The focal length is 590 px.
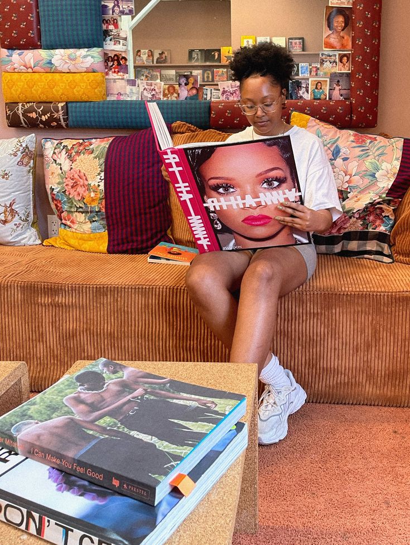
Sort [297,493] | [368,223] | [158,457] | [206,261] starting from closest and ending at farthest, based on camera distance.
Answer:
[158,457]
[297,493]
[206,261]
[368,223]

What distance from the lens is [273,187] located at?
1.60 metres

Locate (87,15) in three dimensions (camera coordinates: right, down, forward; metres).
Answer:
(-0.49, -1.07, 2.46)

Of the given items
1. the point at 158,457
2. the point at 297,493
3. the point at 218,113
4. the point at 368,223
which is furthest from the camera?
the point at 218,113

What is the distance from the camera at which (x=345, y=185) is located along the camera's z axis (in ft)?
6.77

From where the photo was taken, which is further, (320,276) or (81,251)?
(81,251)

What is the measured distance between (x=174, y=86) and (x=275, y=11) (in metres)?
0.50

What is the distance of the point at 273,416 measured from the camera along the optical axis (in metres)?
1.64

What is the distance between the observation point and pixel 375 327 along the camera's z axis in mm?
1777

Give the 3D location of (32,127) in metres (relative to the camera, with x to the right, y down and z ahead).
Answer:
(-0.77, -0.65, 2.64)

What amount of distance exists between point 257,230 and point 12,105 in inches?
59.3

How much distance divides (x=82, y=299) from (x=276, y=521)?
916 mm

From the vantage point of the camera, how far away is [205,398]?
93 centimetres

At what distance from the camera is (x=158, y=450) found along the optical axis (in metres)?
0.78

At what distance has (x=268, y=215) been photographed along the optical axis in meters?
1.64

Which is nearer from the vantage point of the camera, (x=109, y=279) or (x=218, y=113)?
(x=109, y=279)

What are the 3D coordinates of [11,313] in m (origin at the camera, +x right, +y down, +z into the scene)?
(-0.63, 0.13, 1.93)

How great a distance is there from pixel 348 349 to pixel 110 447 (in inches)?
45.5

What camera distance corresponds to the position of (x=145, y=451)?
78 centimetres

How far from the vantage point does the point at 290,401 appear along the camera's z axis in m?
1.71

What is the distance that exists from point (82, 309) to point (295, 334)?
2.22ft

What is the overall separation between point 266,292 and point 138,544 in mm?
971

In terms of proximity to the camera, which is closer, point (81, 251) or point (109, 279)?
point (109, 279)
